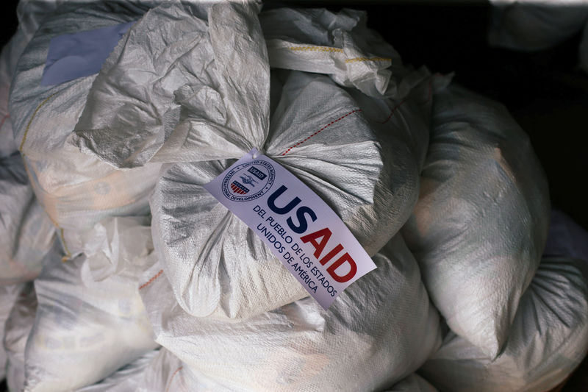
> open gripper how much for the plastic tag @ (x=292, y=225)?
The width across the plastic tag @ (x=292, y=225) works out to 9.3 centimeters.
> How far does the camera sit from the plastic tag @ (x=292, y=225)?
The estimated depth of the plastic tag @ (x=292, y=225) from the camera is 98.7 centimeters.
